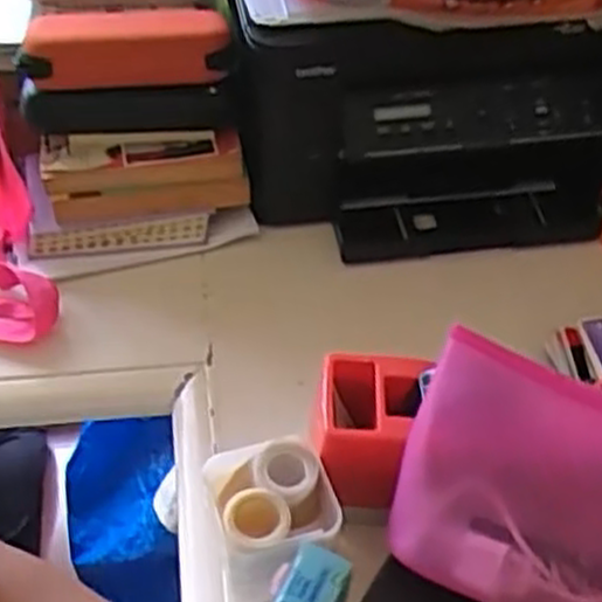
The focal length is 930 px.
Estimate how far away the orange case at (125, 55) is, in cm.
77.2
